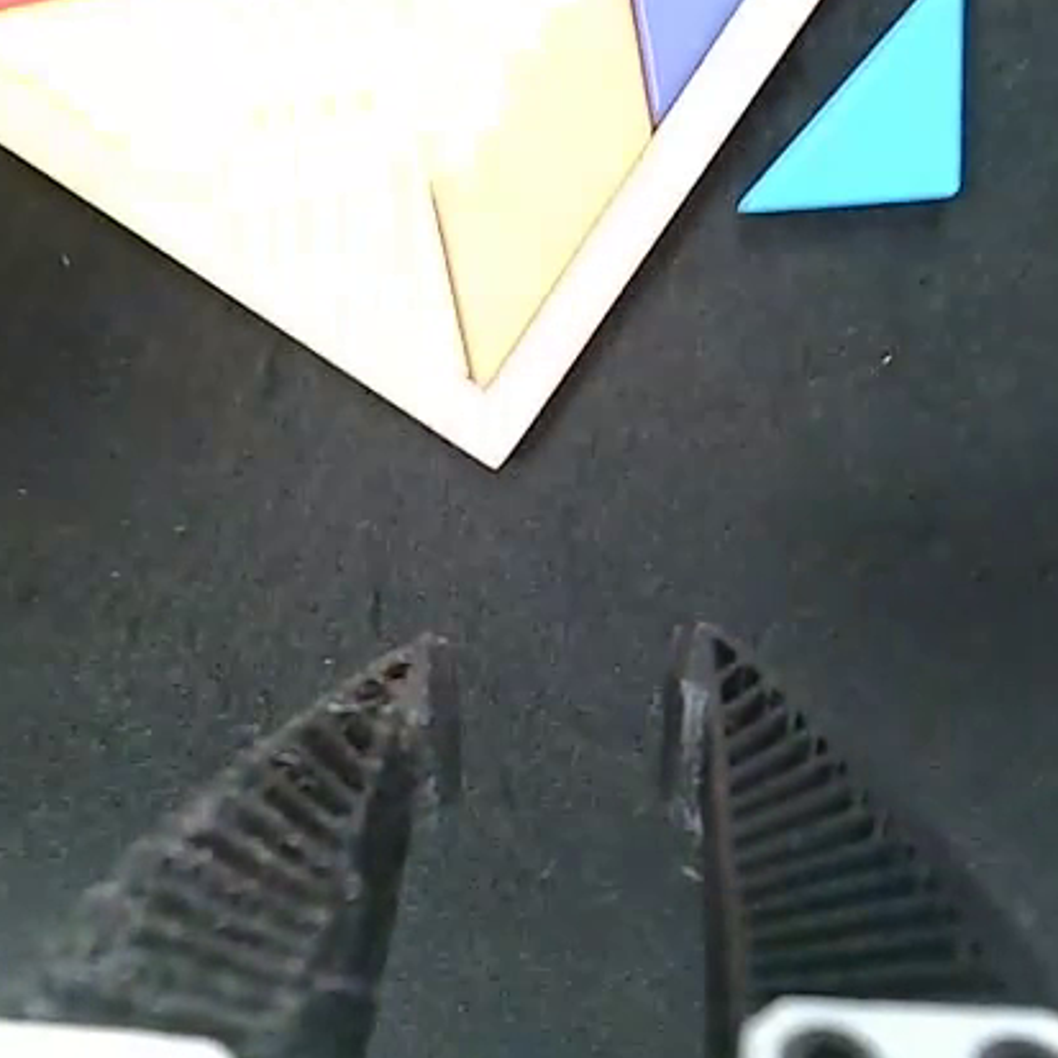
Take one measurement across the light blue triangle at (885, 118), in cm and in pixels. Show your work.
Real span ≈ 2.5 cm
Edges: (843, 81), (961, 184)
Apparent span = √((961 - 843)² + (184 - 81)²) = 157 px
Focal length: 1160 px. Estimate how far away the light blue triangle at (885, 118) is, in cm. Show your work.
Depth = focal length · real span / apparent span = 1160 · 2.5 / 157 = 18.5 cm
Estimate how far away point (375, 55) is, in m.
0.187
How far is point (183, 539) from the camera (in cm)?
20.8
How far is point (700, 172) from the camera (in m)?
0.190
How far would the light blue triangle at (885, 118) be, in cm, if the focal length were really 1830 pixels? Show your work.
Depth = focal length · real span / apparent span = 1830 · 2.5 / 157 = 29.1 cm
